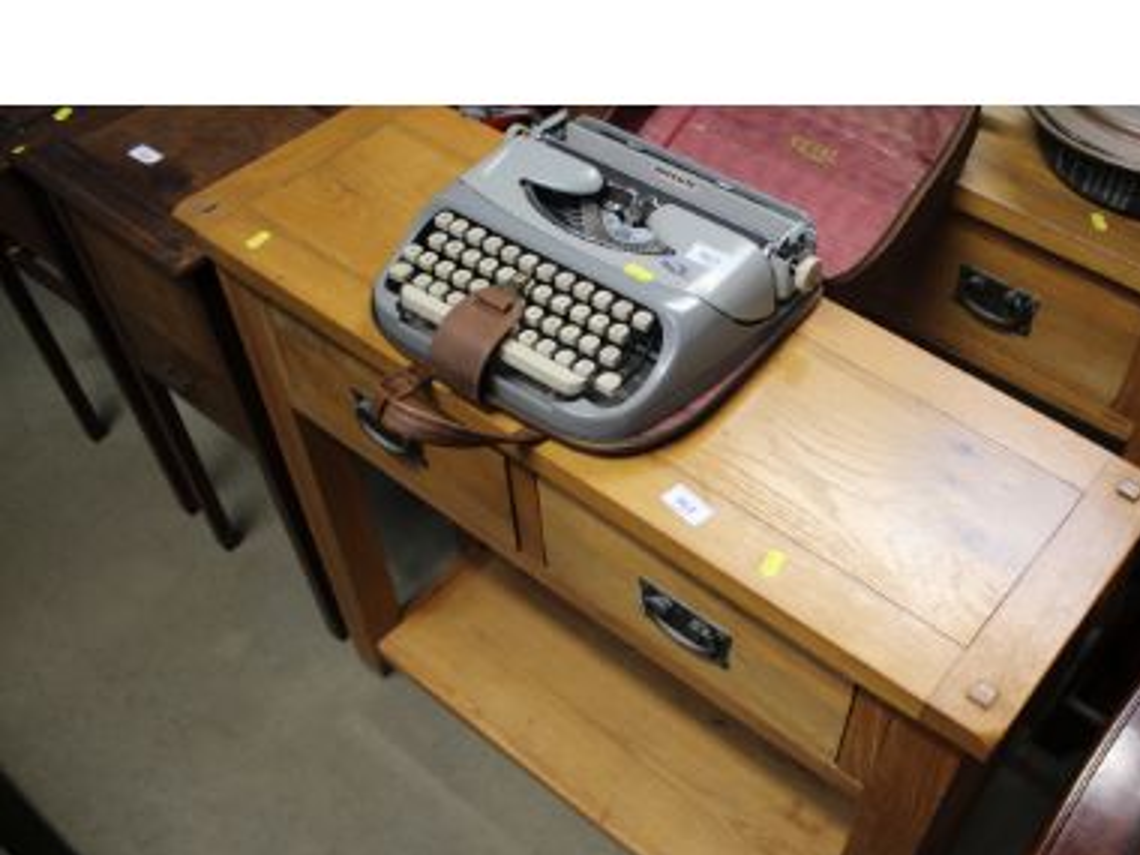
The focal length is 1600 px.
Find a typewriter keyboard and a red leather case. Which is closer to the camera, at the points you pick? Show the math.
Typewriter keyboard: pixel (553, 313), depth ≈ 106.4 cm
Red leather case: pixel (829, 169), depth ≈ 127.1 cm
Comparison: 106.4 < 127.1
Closer: typewriter keyboard
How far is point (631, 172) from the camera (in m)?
1.130
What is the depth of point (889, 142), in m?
1.266
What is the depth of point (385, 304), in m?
1.095
